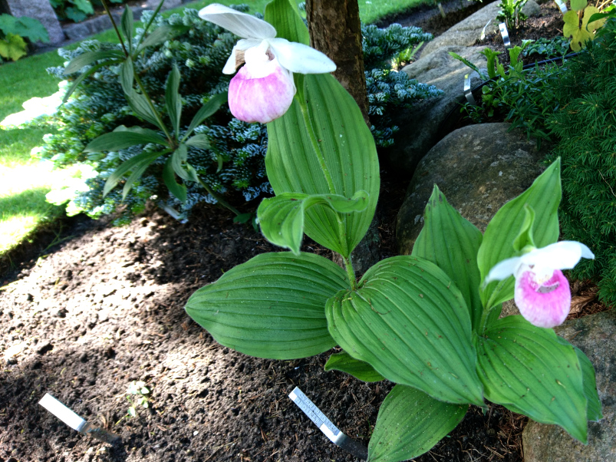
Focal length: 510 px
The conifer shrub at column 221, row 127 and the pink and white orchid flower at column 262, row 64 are 43 centimeters apart.
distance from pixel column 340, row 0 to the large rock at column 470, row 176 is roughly 31 centimeters
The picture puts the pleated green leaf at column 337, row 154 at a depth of 54 centimeters.
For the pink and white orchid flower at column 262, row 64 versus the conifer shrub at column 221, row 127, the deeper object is the conifer shrub.
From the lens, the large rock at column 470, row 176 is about 76 centimeters away.
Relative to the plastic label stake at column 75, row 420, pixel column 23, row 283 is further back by 26 centimeters.
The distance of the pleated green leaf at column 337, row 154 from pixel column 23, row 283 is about 63 centimeters.
